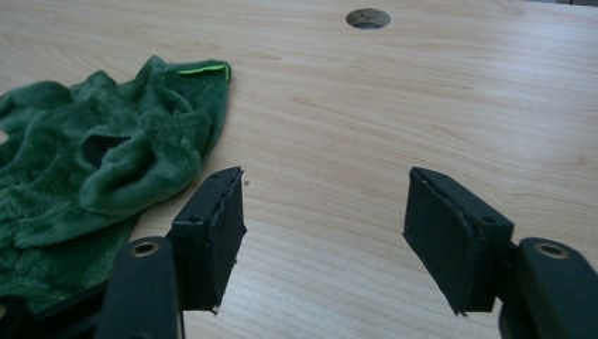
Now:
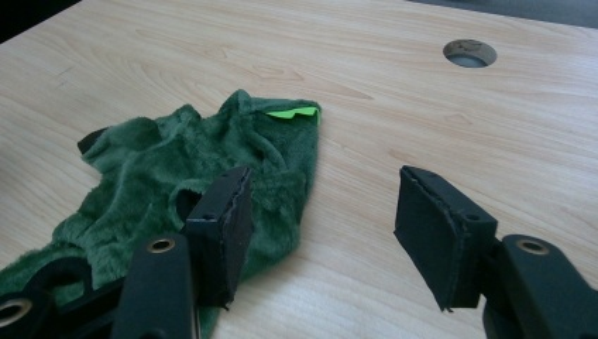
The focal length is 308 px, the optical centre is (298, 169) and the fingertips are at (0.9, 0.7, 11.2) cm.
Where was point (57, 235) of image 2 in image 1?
out of view
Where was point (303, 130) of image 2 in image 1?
[211, 83]
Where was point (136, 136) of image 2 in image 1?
[43, 97]
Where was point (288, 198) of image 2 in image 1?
[189, 131]
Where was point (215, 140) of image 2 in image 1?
[128, 100]
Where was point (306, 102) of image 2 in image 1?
[216, 61]
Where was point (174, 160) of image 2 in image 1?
[85, 117]
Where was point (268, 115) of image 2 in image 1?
[179, 73]
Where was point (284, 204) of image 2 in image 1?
[185, 136]
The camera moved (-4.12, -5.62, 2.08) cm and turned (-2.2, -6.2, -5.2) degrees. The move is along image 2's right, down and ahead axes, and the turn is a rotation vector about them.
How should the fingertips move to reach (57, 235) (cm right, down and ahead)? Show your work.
In image 1: out of view, so can't triangulate
Depth ≈ 19.3 cm
Right of the camera ≈ -15.3 cm
Down from the camera ≈ 4.2 cm
From the fingertips = (right, down, depth) - fingertips = (-15.3, 4.2, 19.3) - (0.9, 0.7, 11.2) = (-16.2, 3.5, 8.1) cm
Between the fingers? no
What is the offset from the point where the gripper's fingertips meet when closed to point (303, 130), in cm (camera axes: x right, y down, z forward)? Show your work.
In image 1: (211, 83)
Lens distortion: small
Without the rotation = (211, 83) rotated by (2.2, 6.2, 5.2) degrees = (254, 66)
Parallax in y = 66 - 130 = -64 px
Pixels from centre = 66 - 169 = -103 px
Depth = (focal length * move down - pixels from centre * move ahead) / parallax = (308 * (-5.62) - (-103) * 2.08) / (-64) = (-1730.96 - (-214.24)) / (-64) = -1516.72 / (-64) = 23.7 cm
Right of the camera = (x - centre x) * depth / focal length = (303 - 298) * 23.7 / 308 = 0.4 cm
Down from the camera = (y - centre y) * depth / focal length = (130 - 169) * 23.7 / 308 = -3.0 cm
From the fingertips = (right, down, depth) - fingertips = (0.4, -3.0, 23.7) - (0.9, 0.7, 11.2) = (-0.5, -3.7, 12.5) cm
Between the fingers? no
